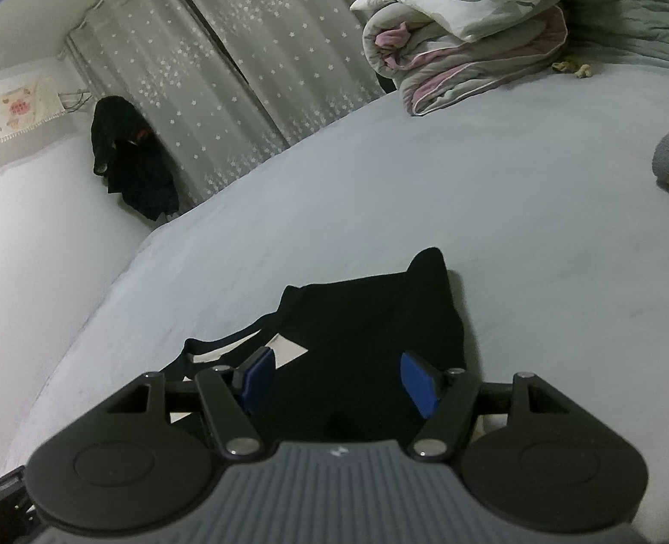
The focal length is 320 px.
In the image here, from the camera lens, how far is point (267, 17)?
1625 millimetres

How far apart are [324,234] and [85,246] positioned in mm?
2150

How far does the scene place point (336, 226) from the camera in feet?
1.297

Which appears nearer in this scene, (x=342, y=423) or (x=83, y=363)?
(x=342, y=423)

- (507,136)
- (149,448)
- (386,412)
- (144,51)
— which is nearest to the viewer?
(149,448)

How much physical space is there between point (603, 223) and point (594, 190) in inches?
1.77

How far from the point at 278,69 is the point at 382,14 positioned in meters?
1.600

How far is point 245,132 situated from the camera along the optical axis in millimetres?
2127

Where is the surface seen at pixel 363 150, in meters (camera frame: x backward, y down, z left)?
(-0.619, -0.249, -0.058)

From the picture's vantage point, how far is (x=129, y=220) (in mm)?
2159

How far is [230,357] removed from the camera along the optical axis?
27.6cm

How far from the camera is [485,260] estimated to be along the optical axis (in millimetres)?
216

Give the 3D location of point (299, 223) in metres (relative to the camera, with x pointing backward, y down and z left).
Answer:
(-0.479, -0.073, 0.053)

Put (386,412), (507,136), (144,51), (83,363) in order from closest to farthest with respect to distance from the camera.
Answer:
(386,412)
(507,136)
(83,363)
(144,51)

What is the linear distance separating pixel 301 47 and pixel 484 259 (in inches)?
85.94

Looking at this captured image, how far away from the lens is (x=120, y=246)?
2005 millimetres

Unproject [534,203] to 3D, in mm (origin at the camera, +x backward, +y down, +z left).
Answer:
(-228, -58, -168)

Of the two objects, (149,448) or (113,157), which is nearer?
(149,448)

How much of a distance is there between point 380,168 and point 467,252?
290mm

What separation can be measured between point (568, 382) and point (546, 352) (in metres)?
0.023

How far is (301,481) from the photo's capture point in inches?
1.85

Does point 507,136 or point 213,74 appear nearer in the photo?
point 507,136

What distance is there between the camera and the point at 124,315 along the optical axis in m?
0.699
